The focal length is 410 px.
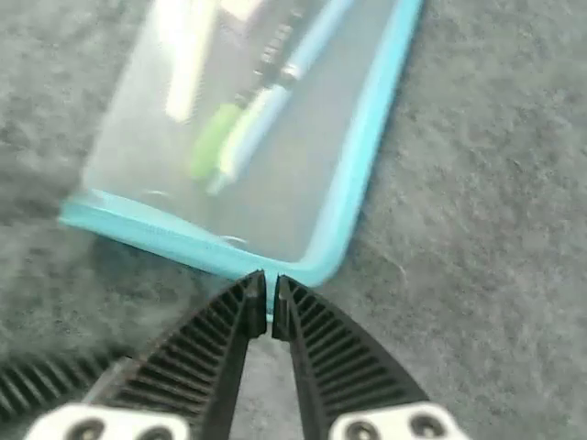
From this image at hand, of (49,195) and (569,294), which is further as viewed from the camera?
(569,294)

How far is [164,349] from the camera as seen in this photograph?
96mm

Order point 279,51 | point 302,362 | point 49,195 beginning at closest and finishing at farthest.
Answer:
point 302,362
point 49,195
point 279,51

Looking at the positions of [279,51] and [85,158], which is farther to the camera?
[279,51]

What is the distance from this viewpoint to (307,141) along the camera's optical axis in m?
0.221

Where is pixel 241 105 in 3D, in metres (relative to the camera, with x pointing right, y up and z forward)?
(-0.032, 0.060, 0.218)

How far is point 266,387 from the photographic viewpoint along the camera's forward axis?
0.205m

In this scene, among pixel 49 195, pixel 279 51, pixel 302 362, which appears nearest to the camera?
pixel 302 362

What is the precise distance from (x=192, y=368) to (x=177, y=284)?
0.118 meters

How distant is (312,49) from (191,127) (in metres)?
0.079

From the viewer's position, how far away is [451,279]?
0.224m

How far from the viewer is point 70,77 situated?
0.678ft

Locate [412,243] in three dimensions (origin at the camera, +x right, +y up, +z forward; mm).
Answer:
(59, -12, 223)

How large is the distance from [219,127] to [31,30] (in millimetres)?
105

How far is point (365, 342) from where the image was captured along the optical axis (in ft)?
0.332

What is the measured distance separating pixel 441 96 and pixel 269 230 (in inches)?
4.90

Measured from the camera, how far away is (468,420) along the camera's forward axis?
8.56 inches

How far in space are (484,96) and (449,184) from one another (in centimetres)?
5.7

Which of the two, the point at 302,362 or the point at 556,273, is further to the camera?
the point at 556,273

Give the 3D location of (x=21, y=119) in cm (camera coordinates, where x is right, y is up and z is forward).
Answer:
(-13.7, 4.9, 20.1)

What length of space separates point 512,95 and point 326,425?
9.00 inches

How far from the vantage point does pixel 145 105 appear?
21.1 centimetres

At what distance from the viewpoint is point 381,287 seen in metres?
0.218
